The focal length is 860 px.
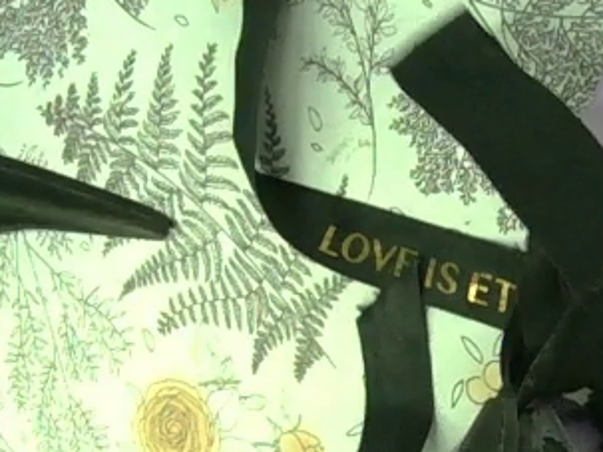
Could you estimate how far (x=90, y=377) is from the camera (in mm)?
363

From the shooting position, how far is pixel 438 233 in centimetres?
26.8

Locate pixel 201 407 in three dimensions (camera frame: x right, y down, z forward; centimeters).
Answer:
(-3.5, 6.6, 32.8)

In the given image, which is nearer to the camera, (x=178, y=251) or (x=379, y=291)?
(x=379, y=291)

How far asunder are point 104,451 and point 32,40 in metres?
0.16

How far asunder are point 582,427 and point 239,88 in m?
0.19

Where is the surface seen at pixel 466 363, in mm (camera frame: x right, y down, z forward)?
(51, 42, 263)

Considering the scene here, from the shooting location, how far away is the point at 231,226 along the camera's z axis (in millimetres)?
319

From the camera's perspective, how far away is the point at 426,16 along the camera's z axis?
27.2 centimetres

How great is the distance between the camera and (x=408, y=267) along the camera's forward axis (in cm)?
27.4

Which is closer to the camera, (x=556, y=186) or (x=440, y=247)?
(x=556, y=186)

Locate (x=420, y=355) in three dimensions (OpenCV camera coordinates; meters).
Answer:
(0.038, 0.041, 0.272)

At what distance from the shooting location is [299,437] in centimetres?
30.2

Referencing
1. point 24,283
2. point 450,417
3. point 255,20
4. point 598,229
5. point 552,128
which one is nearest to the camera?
point 598,229

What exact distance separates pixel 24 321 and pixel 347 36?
0.610 feet

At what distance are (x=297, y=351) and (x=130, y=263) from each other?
8.1 cm

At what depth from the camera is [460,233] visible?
0.865 ft

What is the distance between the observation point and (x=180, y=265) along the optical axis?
333 mm

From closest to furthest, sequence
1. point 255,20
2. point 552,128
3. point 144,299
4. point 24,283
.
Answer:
point 552,128 → point 255,20 → point 144,299 → point 24,283

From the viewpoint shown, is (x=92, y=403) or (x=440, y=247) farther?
(x=92, y=403)

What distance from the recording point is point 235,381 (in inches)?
12.55

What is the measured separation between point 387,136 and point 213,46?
0.08 meters

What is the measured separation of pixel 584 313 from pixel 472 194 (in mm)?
112
